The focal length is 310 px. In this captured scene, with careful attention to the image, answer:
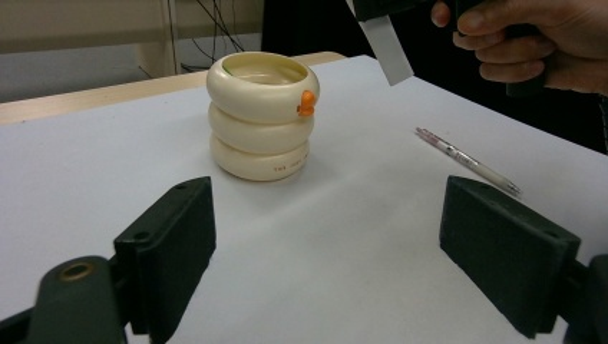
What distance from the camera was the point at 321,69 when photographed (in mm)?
580

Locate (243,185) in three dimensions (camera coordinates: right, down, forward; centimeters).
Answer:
(-5.9, 1.3, 30.0)

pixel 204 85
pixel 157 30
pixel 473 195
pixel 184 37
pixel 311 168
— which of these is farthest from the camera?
pixel 184 37

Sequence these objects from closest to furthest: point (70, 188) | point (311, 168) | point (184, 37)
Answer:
1. point (70, 188)
2. point (311, 168)
3. point (184, 37)

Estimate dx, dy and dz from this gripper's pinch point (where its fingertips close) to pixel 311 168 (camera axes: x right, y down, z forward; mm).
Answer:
(-1, -12, 224)

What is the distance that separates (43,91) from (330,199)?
2070mm

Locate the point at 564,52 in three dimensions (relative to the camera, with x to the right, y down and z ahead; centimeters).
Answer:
(18.1, -8.4, 21.5)

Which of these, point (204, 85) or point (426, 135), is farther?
point (204, 85)

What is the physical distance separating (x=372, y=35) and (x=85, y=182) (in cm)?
27.2

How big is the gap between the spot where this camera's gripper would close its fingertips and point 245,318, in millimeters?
132

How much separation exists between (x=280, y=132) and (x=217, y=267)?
12.1 cm

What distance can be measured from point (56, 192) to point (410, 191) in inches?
12.98

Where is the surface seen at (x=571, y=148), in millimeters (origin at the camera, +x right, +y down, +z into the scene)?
(397, -36, 459)

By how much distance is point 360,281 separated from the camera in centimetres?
23.5

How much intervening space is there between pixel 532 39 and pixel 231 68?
240mm

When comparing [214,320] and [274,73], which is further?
[274,73]

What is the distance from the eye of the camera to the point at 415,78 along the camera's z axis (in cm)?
60.6

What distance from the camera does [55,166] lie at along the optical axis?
0.284 meters

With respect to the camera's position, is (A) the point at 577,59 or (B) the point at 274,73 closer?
(A) the point at 577,59

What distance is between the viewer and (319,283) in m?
0.229

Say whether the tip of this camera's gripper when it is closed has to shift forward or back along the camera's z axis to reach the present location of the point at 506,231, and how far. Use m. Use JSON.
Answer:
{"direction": "back", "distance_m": 0.039}

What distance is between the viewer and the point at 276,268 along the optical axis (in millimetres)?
233

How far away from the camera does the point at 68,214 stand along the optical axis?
0.245 m

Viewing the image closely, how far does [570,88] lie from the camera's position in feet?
0.740

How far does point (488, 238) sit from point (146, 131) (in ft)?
1.169

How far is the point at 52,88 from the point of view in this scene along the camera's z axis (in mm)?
1735

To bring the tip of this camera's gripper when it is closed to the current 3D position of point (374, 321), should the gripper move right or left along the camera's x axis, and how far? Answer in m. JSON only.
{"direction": "right", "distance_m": 0.039}
